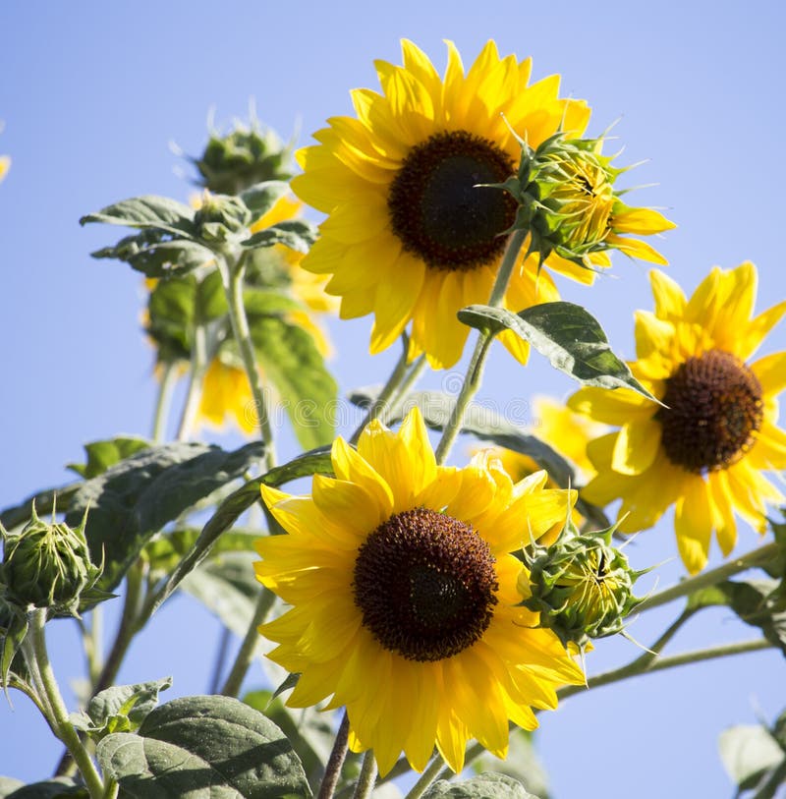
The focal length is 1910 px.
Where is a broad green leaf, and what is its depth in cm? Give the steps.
Position in the image: (490, 433)
Endpoints: (355, 390), (608, 520)
Size in pixels = √((608 − 355)² + (520 − 390)²) = 284 px
True size ≈ 13.4 cm
Distance = focal length × true size ÷ size in pixels = 1910 × 13.4 ÷ 284 = 90.1 cm
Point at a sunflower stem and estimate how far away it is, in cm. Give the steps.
Position in the image: (479, 348)
Endpoints: (442, 462), (521, 230)
Size in pixels = √((521 − 442)² + (462 − 230)²) = 245 px
True size ≈ 9.7 cm
Distance = focal length × true size ÷ size in pixels = 1910 × 9.7 ÷ 245 = 75.6 cm
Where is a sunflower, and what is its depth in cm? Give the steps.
Position in the image: (433, 197)
Endpoints: (380, 350), (489, 43)
Size in pixels = √((489 − 380)² + (350 − 43)²) = 326 px
True size ≈ 14.8 cm
Distance = focal length × true size ÷ size in pixels = 1910 × 14.8 ÷ 326 = 86.7 cm
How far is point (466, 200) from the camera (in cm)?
87.0
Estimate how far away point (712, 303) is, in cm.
97.0
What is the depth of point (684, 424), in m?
0.98
